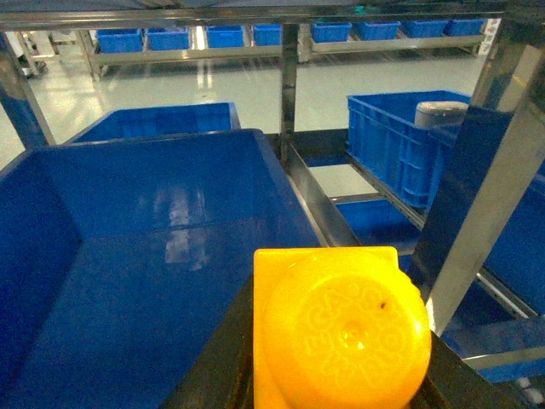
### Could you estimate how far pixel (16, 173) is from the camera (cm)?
About 45.4 centimetres from the camera.

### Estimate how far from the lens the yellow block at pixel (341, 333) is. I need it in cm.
It's about 6.1 centimetres away.

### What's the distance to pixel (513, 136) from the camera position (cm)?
Looks like 19.8 centimetres.

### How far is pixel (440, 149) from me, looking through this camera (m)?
Maybe 0.586 metres.

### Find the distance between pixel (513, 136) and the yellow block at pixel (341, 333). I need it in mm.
About 196 millimetres.

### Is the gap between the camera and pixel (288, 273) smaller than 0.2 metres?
Yes

